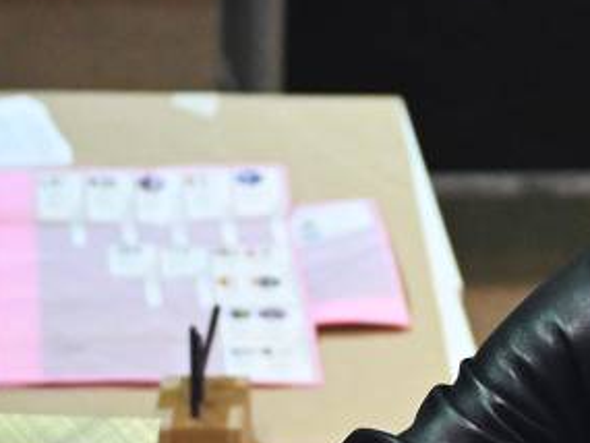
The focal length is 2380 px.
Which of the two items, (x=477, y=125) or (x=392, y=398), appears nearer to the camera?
(x=392, y=398)

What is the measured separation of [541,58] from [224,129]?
1824 mm

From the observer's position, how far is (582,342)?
1.57m

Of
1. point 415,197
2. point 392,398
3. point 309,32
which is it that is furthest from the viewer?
point 309,32

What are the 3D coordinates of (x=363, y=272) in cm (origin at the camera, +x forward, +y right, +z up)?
(241, 7, -5)

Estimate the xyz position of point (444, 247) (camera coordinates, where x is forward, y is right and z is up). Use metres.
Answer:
(2.47, 0.15, -0.03)

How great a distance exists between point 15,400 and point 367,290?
379 millimetres

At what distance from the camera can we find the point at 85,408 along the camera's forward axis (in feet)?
7.13

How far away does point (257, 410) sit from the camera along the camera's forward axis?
2185 mm

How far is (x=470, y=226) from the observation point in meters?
4.47

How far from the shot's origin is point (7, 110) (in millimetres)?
2785

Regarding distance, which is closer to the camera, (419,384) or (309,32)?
(419,384)

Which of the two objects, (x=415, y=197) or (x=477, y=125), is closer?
(x=415, y=197)

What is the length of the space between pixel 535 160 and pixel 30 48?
139 centimetres

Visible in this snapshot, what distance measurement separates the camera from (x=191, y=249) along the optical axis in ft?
8.01

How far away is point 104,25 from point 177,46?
0.20 meters

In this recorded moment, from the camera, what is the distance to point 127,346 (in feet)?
7.44

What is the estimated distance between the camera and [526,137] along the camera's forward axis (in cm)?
453

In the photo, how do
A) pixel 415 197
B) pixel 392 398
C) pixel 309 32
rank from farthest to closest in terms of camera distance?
pixel 309 32, pixel 415 197, pixel 392 398

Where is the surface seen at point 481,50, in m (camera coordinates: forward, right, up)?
(4.47, 0.35, 0.32)

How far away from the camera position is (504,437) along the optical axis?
61.0 inches

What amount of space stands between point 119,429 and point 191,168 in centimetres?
156

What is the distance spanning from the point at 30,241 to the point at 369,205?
36cm
